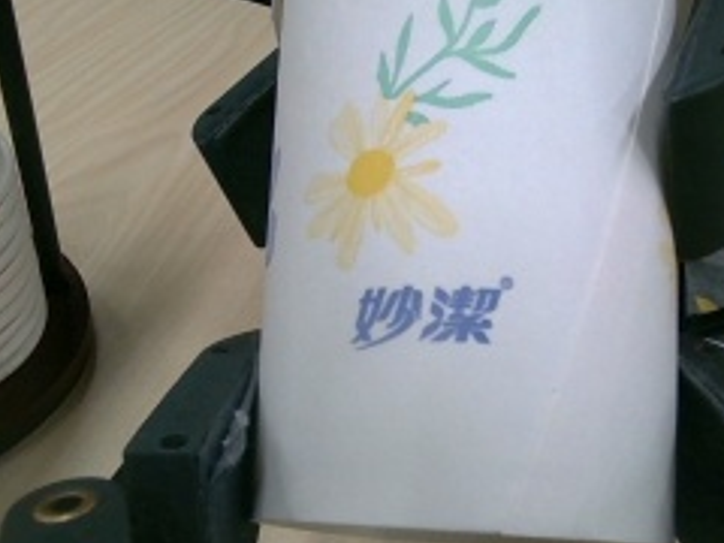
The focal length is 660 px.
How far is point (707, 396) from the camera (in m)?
0.071
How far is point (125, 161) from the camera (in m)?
0.285
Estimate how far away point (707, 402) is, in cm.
7.0
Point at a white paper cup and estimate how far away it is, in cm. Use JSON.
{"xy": [469, 390], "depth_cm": 6.0}
